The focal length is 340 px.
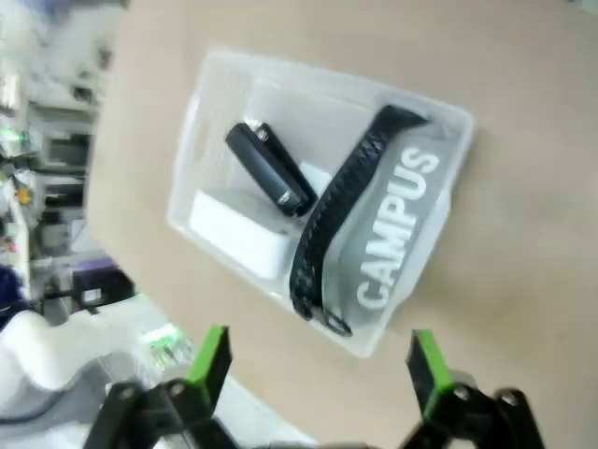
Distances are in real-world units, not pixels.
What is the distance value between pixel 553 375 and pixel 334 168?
30.8cm

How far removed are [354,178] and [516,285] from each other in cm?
17.8

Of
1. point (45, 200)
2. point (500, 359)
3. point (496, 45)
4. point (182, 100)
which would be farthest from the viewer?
point (45, 200)

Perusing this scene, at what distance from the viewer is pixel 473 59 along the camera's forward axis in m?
0.255

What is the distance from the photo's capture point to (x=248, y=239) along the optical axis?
333 millimetres

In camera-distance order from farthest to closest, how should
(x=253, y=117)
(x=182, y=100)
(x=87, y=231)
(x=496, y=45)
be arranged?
(x=87, y=231), (x=182, y=100), (x=253, y=117), (x=496, y=45)

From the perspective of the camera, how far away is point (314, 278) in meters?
0.254

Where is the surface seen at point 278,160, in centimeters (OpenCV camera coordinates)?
(-2.3, -7.7, 35.8)

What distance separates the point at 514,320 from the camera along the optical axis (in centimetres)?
25.8

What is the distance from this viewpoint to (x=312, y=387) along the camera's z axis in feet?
1.286

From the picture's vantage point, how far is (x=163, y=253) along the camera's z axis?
53.4 cm

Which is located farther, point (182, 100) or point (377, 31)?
point (182, 100)

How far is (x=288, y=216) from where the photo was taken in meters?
0.361

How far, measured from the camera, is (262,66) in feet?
0.999

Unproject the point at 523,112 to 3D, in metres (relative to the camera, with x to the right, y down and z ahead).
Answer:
(0.195, -0.105, 0.238)

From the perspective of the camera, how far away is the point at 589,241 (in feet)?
0.705

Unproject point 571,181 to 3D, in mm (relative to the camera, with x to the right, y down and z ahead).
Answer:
(231, -43, 221)

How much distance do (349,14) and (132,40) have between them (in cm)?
48.5

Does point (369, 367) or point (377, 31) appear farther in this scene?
point (369, 367)

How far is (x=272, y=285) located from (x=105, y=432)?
10.20 inches

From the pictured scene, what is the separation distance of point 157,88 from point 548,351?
648 millimetres

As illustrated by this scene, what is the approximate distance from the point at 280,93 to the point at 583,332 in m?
0.407

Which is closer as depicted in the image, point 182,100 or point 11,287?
point 182,100
